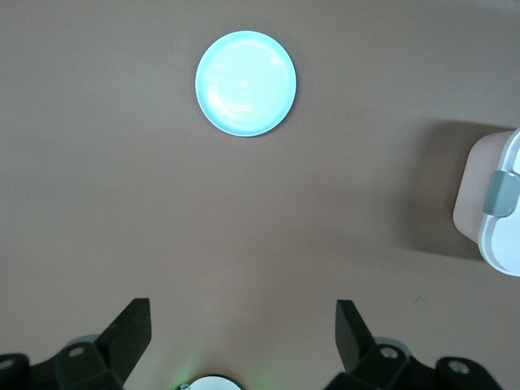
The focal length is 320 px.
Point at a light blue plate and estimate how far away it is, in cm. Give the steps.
Position in the image: (246, 75)
Edge pixels: (246, 31), (246, 136)
Apparent size = 136 - 31 = 105 px
Actual size ≈ 18.5 cm
Distance from the camera = focal length * actual size / apparent size = 320 * 18.5 / 105 = 56.4 cm
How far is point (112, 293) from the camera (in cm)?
68.8
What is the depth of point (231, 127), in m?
0.597
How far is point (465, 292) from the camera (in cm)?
63.3
